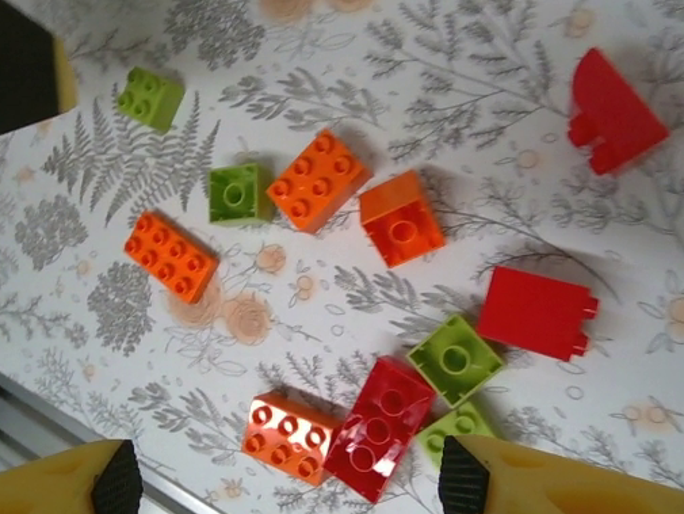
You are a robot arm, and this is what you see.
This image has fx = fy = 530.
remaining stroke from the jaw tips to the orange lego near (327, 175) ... 20.1 centimetres
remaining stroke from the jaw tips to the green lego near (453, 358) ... 13.3 centimetres
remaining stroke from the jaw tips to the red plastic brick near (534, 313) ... 11.9 centimetres
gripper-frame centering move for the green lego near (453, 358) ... 7.8 centimetres to the right; 7.3 centimetres down
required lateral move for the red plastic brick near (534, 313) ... Right
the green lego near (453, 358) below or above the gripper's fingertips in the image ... Above
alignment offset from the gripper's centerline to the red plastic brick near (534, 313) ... 10.4 centimetres to the right; 4.1 centimetres down
